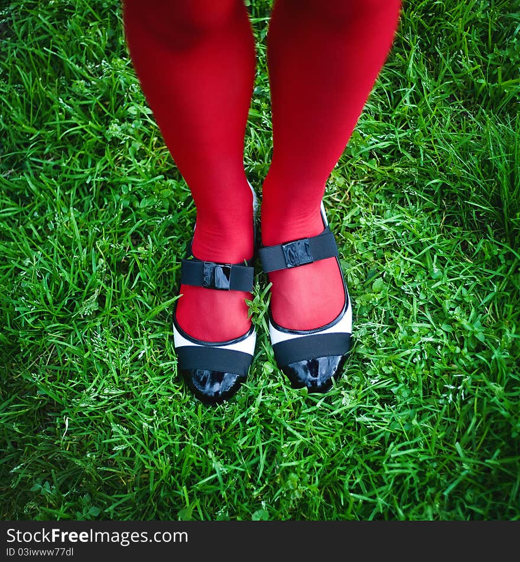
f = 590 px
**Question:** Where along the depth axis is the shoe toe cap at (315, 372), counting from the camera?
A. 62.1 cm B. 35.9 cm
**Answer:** A. 62.1 cm

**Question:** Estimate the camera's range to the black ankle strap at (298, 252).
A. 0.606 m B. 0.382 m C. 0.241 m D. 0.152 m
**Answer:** A. 0.606 m

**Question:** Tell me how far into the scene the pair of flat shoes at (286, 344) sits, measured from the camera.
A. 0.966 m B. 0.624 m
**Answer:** B. 0.624 m

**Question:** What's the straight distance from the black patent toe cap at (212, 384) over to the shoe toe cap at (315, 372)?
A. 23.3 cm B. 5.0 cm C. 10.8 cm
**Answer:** C. 10.8 cm

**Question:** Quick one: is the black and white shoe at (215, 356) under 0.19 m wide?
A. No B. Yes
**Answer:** B. Yes

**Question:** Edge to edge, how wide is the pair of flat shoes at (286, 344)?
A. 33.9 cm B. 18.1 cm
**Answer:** B. 18.1 cm

